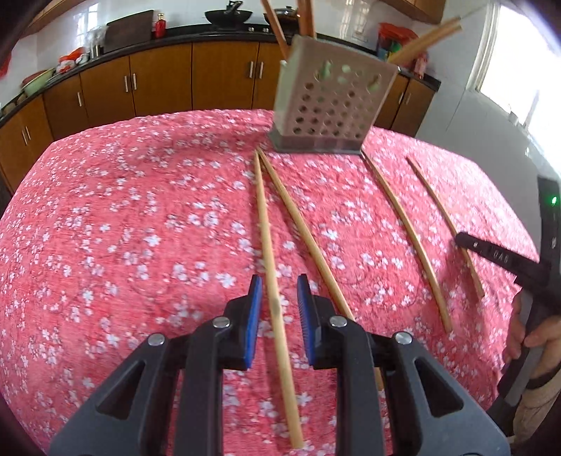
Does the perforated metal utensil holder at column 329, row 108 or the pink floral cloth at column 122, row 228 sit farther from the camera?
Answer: The perforated metal utensil holder is further.
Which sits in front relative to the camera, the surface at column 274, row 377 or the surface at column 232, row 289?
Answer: The surface at column 274, row 377, I think.
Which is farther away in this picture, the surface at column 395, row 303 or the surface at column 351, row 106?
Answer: That's the surface at column 351, row 106.
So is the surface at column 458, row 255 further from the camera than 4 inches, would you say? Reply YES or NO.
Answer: YES
